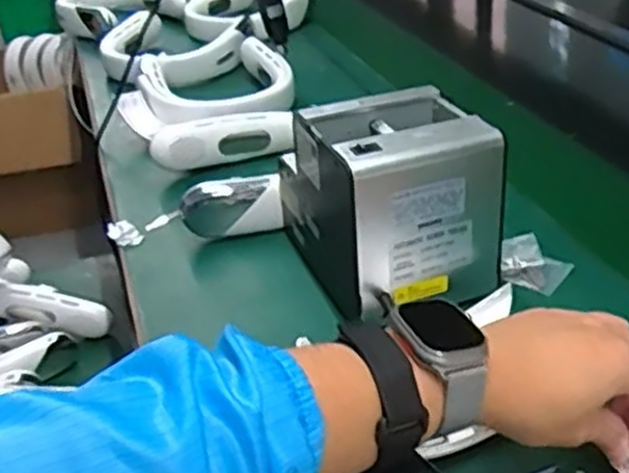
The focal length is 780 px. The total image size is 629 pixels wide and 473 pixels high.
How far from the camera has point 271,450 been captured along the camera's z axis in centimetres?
31.8

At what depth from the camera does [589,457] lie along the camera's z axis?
1.557 feet

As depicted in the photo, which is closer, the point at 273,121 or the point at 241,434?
the point at 241,434

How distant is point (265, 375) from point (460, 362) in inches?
3.87

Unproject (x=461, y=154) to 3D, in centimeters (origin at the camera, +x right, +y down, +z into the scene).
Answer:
(10.8, -6.0, 55.9)

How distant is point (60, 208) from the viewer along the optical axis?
7.532 feet

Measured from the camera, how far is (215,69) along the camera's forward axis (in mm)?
1170

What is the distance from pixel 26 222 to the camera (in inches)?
89.93

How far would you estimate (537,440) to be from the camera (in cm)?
41.5

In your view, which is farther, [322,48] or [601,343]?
[322,48]

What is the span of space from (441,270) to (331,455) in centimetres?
27.7

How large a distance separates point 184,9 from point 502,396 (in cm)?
115.6

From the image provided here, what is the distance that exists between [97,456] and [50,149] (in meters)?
2.035

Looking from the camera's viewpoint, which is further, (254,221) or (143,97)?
(143,97)

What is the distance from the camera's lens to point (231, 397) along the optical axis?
319mm

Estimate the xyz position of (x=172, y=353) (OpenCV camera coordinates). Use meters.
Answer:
(-0.056, 0.047, 0.324)

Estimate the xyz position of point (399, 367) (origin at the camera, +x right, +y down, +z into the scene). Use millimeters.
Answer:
(40, 61, 366)

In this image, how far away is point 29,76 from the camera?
2478mm

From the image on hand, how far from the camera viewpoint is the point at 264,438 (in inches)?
12.54

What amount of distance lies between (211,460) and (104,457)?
3.9 cm

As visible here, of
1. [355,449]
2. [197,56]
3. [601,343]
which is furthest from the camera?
[197,56]

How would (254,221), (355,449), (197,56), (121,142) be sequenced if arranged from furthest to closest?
(197,56) > (121,142) > (254,221) > (355,449)

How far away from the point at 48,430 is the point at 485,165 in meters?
0.380
